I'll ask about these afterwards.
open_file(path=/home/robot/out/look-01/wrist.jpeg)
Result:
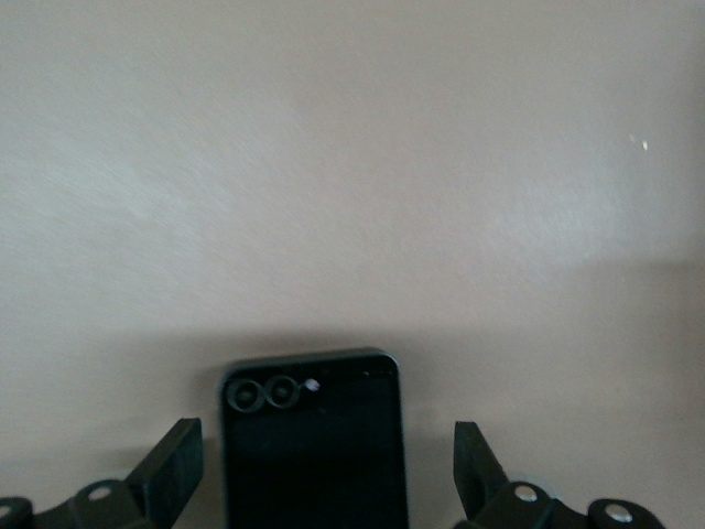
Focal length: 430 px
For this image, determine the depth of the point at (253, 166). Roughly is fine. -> 174 mm
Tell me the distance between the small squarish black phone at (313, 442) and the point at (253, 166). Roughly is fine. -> 109 mm
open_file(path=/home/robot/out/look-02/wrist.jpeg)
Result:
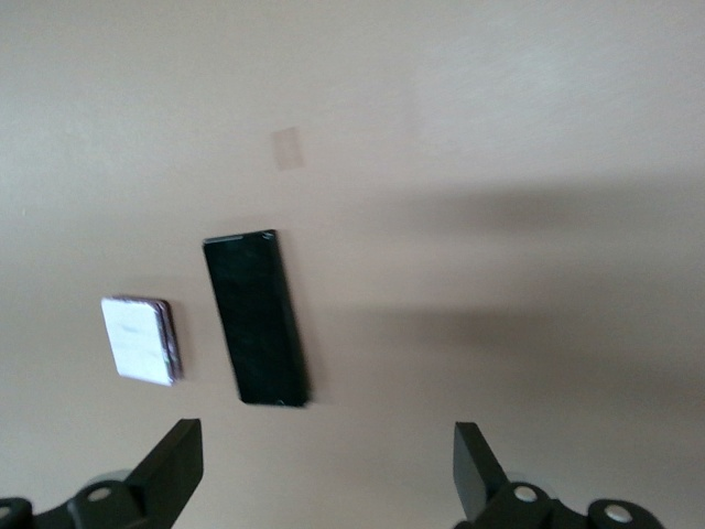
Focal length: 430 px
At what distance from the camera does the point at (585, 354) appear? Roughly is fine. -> 287 mm
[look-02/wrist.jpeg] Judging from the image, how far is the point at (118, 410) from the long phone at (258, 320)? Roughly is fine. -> 253 mm
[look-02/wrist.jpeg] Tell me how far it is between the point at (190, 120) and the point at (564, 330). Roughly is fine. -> 324 mm
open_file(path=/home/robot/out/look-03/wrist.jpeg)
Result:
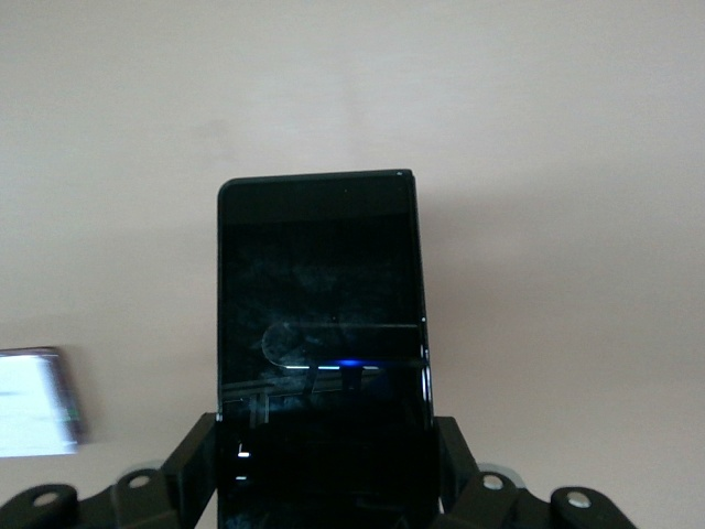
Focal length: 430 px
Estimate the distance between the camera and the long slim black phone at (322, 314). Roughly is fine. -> 136 mm
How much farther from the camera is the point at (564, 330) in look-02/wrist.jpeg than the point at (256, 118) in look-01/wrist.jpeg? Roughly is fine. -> 113 mm
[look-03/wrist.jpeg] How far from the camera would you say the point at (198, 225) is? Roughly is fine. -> 296 mm
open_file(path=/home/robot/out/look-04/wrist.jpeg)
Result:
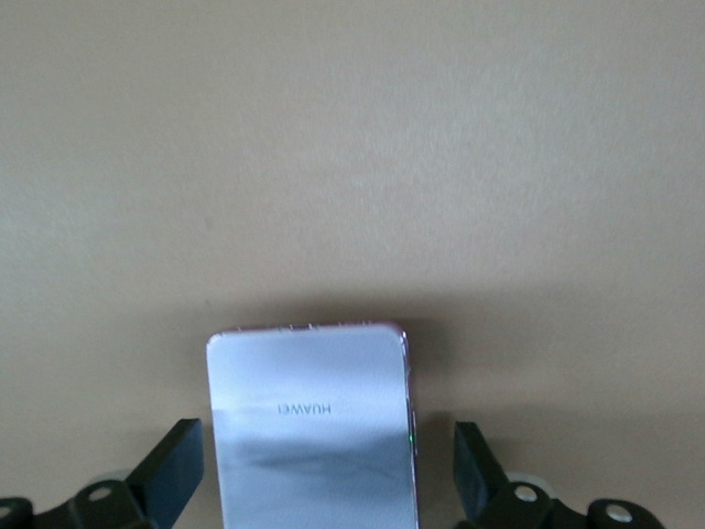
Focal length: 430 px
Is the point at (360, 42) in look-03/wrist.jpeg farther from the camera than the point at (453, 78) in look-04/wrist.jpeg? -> yes
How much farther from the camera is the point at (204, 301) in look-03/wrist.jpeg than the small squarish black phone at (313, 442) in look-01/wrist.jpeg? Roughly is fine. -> 159 mm
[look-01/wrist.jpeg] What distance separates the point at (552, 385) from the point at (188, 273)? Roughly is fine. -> 173 mm
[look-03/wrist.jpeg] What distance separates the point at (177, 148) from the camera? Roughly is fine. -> 283 mm
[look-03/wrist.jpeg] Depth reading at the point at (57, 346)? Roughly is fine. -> 323 mm
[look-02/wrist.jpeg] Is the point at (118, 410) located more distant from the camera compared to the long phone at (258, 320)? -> yes
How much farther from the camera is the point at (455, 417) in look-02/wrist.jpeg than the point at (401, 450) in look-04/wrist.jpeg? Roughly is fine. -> 188 mm
